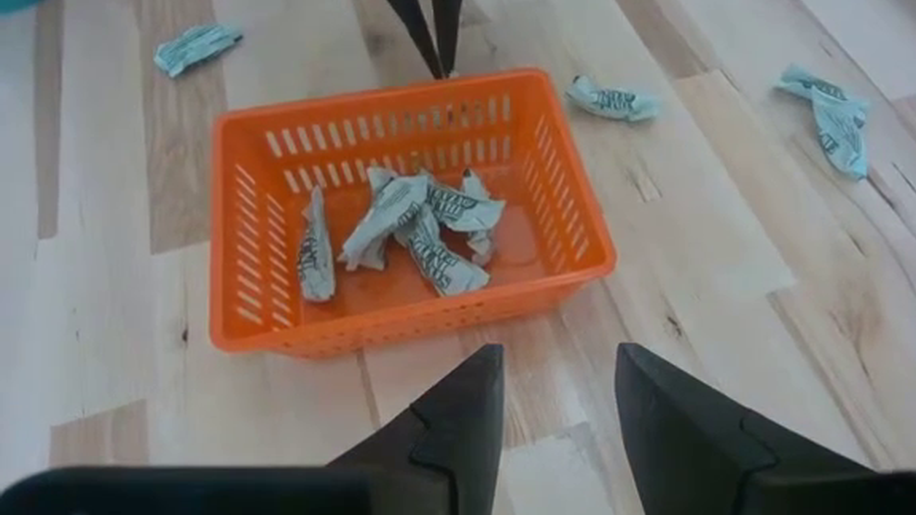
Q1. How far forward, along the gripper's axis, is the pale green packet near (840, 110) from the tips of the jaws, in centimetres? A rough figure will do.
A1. 23 cm.

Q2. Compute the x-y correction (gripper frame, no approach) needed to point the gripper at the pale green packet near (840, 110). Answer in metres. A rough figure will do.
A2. Right 0.19 m, up 0.04 m.

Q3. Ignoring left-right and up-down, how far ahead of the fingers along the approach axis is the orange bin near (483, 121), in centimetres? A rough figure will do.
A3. 18 cm.

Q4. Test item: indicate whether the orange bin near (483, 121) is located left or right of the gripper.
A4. Left.

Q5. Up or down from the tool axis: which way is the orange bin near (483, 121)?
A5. Up.

